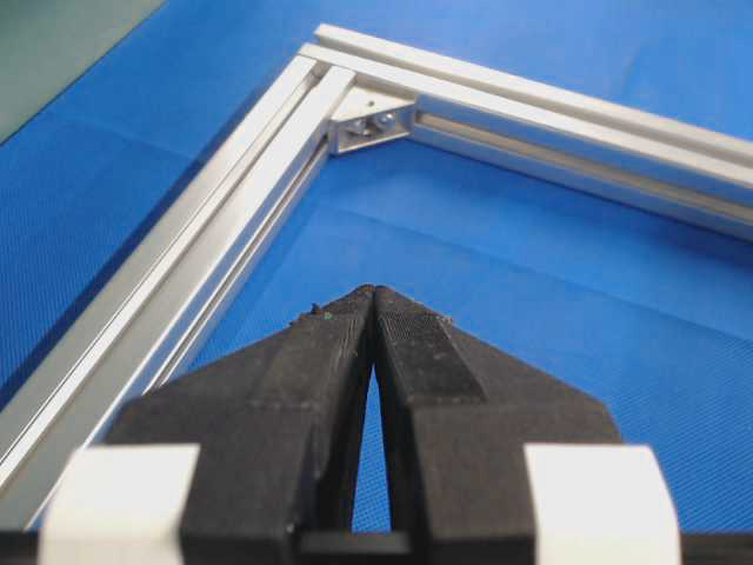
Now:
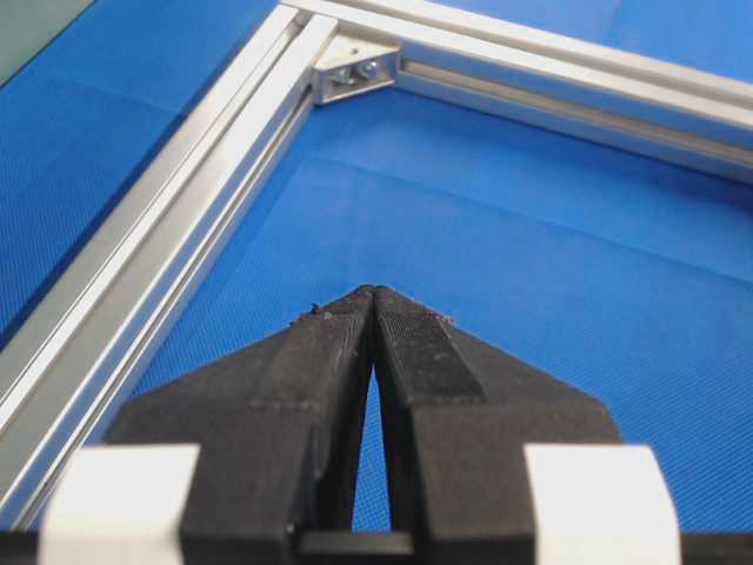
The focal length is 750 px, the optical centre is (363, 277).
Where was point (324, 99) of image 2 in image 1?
[339, 149]
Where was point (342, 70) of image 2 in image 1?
[358, 121]
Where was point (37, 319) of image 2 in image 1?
[54, 357]
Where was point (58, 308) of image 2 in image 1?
[75, 347]
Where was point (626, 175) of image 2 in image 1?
[633, 232]
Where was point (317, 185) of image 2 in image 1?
[331, 232]
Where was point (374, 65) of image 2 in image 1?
[390, 117]
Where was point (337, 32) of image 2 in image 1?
[354, 84]
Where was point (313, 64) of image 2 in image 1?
[330, 115]
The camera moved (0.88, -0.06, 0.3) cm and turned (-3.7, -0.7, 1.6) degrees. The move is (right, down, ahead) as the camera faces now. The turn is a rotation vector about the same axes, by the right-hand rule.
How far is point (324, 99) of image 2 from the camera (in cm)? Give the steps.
Same point in image 1: (339, 149)
Lens distortion: small
With the camera's turn undone = (339, 149) rotated by (3.7, 0.7, -1.6) degrees = (344, 99)
Shift in x = 344 - 324 = 20 px
Pixels from centre = 344 - 363 = -19 px
Depth = (focal length · move right - pixels from centre · move ahead) / shift = (750 · 0.88 - (-19) · 0.3) / 20 = (660 - (-5.7)) / 20 = 665.7 / 20 = 33.3 cm
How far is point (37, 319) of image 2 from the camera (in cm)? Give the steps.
Same point in image 1: (54, 357)
Lens distortion: small
With the camera's turn undone = (54, 357) rotated by (3.7, 0.7, -1.6) degrees = (68, 316)
Shift in x = 68 - 37 = 31 px
Pixels from centre = 68 - 363 = -295 px
Depth = (focal length · move right - pixels from centre · move ahead) / shift = (750 · 0.88 - (-295) · 0.3) / 31 = (660 - (-88.5)) / 31 = 748.5 / 31 = 24.1 cm
